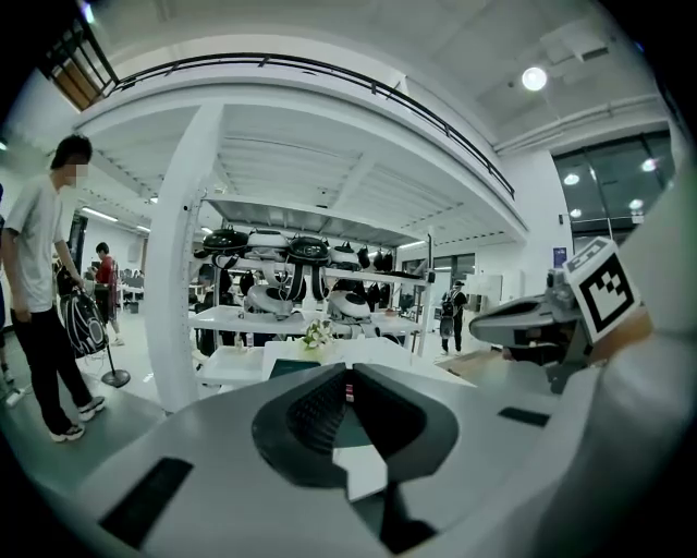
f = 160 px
Prompt: For this image, determine the depth of the spot at pixel (x=321, y=184). Give it in metres. Just the number.
Response: 2.42

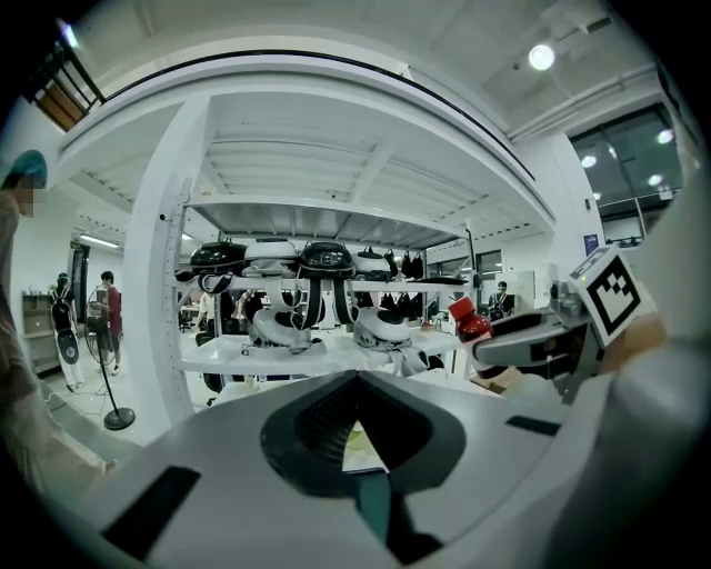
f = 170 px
Prompt: For this image, determine the depth of the spot at pixel (x=236, y=351). Give it in metres. Just the number.
Response: 0.84

